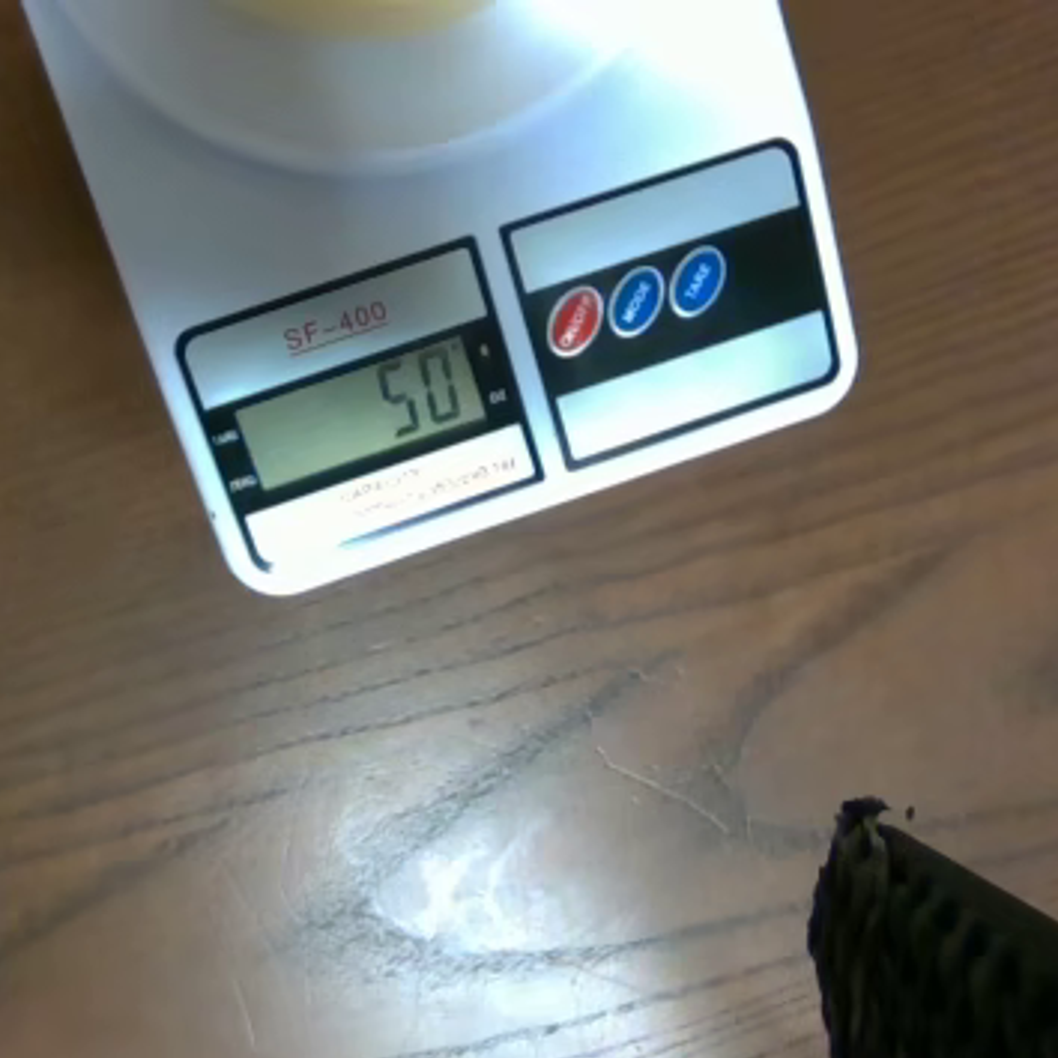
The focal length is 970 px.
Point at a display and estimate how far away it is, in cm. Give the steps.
Position in the image: (404, 398)
Edge pixels: (250, 449), (475, 377)
Span in pixels = √((475 - 250)² + (449 - 377)²) = 236 px
Real span ≈ 5.1 cm
Distance from the camera = focal length × real span / span in pixels = 970 × 5.1 / 236 = 21.0 cm
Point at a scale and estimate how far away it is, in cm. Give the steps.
Position in the image: (470, 225)
Edge pixels: (133, 307), (798, 80)
Span in pixels = √((798 - 133)² + (307 - 80)²) = 703 px
Real span ≈ 15.0 cm
Distance from the camera = focal length × real span / span in pixels = 970 × 15.0 / 703 = 20.7 cm
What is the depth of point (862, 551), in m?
0.241
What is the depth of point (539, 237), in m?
0.207
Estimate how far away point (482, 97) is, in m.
0.189
